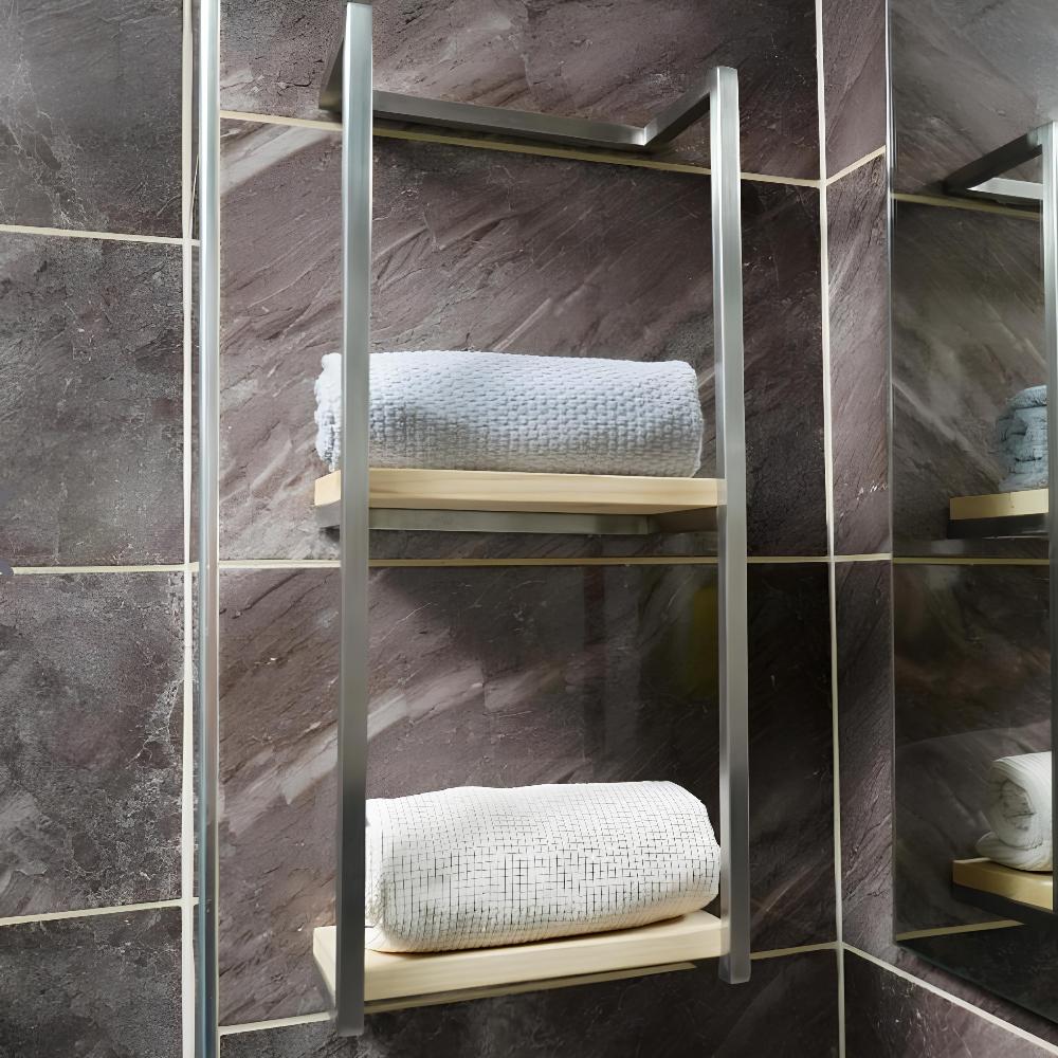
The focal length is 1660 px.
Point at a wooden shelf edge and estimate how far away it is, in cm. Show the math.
Position in the image: (525, 492)
Opposite edges: (315, 489), (722, 495)
Apparent span = √((722 − 315)² + (495 − 489)²) = 407 px
Physical span ≈ 38.9 cm
Distance from the camera = focal length × physical span / apparent span = 1660 × 38.9 / 407 = 158.7 cm
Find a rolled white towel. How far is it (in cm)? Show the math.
Position in the image: (523, 415)
Opposite edges: (316, 405), (700, 421)
Apparent span = √((700 − 316)² + (421 − 405)²) = 384 px
Physical span ≈ 36.9 cm
Distance from the camera = focal length × physical span / apparent span = 1660 × 36.9 / 384 = 159.5 cm
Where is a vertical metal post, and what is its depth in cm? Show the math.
Position in the image: (728, 530)
Opposite edges: (722, 67), (734, 981)
Apparent span = √((734 − 722)² + (981 − 67)²) = 914 px
Physical span ≈ 89.5 cm
Distance from the camera = focal length × physical span / apparent span = 1660 × 89.5 / 914 = 162.5 cm
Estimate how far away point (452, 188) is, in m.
1.766
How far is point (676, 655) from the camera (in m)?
1.828
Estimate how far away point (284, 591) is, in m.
1.684
